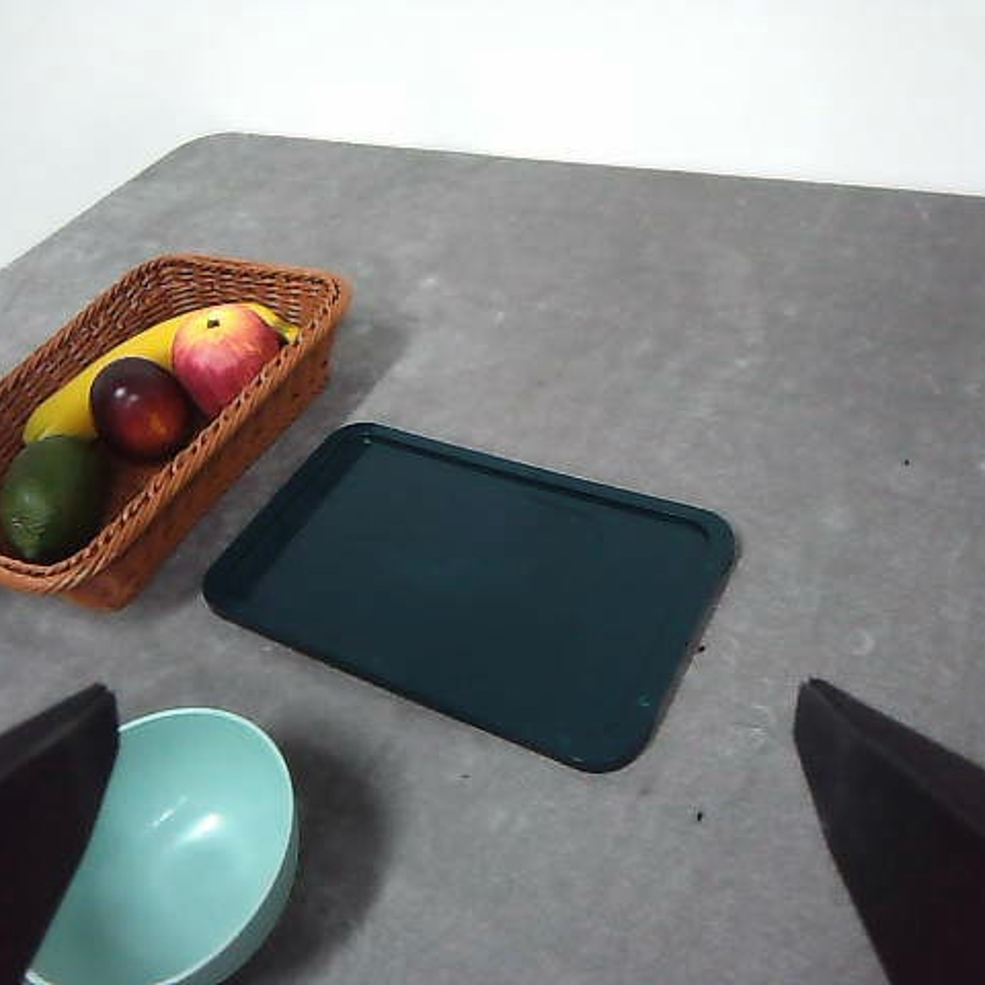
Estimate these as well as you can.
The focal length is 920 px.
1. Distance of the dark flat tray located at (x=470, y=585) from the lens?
I'd say 49.4 centimetres.
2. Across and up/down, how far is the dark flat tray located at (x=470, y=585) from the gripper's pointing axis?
Go 0.8 centimetres right and 15.5 centimetres down.
